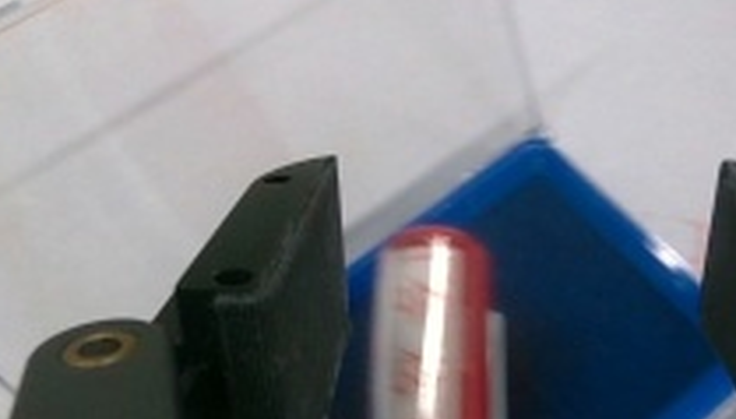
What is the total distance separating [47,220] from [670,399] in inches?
6.92

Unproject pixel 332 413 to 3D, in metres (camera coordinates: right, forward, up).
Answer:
(-0.008, 0.170, -0.046)

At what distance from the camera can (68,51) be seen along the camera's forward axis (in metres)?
0.27

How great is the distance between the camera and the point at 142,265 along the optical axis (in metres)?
0.22

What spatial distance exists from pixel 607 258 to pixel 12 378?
6.02 inches

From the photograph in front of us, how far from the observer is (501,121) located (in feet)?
0.74

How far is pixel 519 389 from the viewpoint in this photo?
0.545 feet

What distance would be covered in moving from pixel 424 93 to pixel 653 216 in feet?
0.26

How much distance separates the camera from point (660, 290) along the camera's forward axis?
172 millimetres

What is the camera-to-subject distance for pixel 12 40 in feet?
0.89

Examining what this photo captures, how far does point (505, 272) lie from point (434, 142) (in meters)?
0.06

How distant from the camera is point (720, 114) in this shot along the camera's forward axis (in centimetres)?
21.4

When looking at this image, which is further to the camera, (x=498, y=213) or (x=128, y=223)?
(x=128, y=223)

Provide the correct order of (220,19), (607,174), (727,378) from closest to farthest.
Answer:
(727,378), (607,174), (220,19)

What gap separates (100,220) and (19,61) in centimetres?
7.3

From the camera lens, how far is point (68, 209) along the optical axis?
23.1 cm

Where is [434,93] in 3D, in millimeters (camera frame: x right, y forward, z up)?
(21, 235, 35)

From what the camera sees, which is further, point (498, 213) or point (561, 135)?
point (561, 135)

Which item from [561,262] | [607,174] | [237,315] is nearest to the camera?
[237,315]

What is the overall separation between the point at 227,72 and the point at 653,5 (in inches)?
5.34

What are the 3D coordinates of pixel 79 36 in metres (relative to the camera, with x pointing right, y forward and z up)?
(-0.092, 0.269, 0.055)

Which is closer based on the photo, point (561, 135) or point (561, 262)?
point (561, 262)

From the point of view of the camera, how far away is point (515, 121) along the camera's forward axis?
0.22 metres
